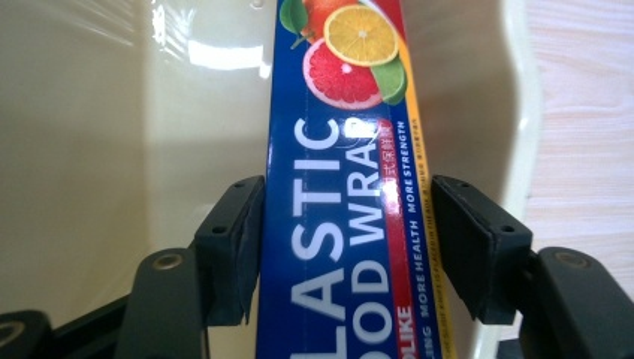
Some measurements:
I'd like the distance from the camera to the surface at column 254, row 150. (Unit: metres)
Maybe 0.23 metres.
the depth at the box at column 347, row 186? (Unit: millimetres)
Roughly 91 millimetres.
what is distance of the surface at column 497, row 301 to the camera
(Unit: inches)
Maybe 3 inches.
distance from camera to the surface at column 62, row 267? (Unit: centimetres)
The surface at column 62, row 267 sits about 13 centimetres away.
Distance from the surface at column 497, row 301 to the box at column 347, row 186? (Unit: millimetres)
~45 millimetres
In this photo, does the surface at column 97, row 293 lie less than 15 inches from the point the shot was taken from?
Yes.
